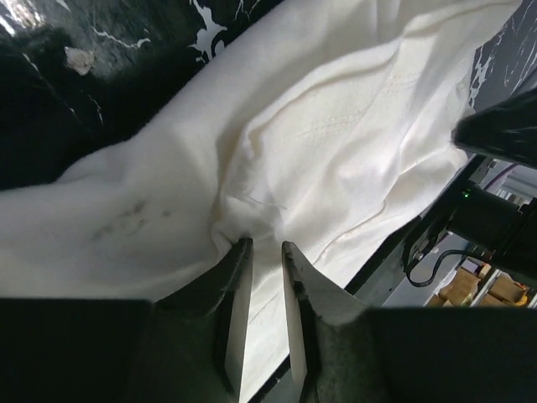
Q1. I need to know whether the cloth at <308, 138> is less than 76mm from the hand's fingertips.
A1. Yep.

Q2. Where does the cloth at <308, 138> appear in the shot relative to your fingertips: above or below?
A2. Above.

